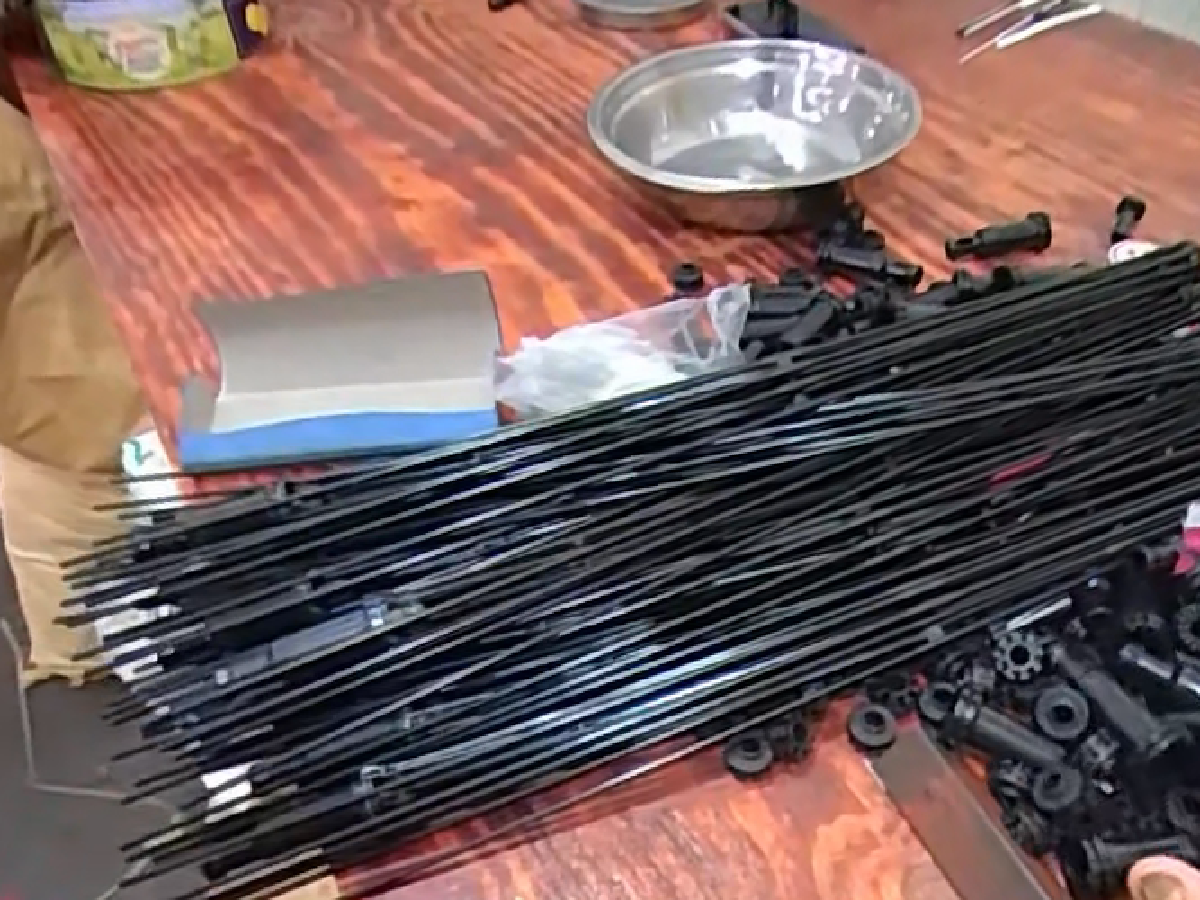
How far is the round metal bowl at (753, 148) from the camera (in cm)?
73.2
